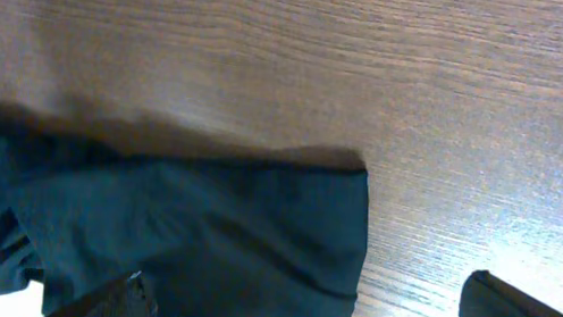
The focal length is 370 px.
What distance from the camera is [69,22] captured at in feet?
1.041

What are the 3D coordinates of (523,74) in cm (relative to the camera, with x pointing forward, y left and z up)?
(21.9, -15.2, 5.3)

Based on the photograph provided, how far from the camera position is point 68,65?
326 millimetres

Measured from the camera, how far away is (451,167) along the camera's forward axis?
0.799 feet

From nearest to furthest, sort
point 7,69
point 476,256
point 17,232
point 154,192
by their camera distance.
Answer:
point 476,256, point 154,192, point 17,232, point 7,69

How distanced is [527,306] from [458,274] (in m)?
0.210

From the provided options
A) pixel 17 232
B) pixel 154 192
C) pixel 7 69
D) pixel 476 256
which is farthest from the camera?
pixel 7 69

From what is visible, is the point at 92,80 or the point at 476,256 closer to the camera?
the point at 476,256

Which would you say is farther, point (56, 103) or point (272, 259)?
point (56, 103)

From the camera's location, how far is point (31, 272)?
0.331m

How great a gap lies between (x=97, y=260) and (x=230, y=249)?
0.367ft

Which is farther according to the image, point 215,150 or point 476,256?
point 215,150

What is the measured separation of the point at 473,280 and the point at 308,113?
0.192 metres

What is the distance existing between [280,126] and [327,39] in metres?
0.071

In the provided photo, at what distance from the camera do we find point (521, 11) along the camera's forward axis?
0.699 feet

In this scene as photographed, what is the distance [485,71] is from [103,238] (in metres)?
0.302

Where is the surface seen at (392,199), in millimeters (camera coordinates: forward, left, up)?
(261, -80, -29)

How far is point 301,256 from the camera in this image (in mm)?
265

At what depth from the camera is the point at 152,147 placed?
12.42 inches

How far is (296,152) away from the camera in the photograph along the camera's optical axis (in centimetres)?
27.6

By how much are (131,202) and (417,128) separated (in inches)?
8.59

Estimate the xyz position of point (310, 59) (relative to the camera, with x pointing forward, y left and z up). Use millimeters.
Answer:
(260, -21, 70)

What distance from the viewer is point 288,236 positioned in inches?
10.52
